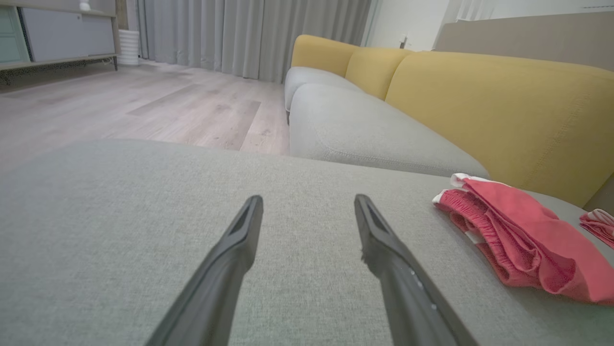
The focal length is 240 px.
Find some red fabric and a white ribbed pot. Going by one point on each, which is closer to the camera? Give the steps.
Red fabric: at (542, 256), depth: about 19.9 cm
White ribbed pot: at (128, 36), depth: about 237.6 cm
Depths: 19.9 < 237.6
Closer: red fabric
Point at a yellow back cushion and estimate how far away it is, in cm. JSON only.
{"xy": [521, 109], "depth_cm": 67.8}
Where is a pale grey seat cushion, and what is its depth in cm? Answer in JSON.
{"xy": [350, 130], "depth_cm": 68.1}
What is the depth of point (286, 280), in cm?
18.5
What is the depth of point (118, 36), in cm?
219.2
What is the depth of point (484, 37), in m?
1.212
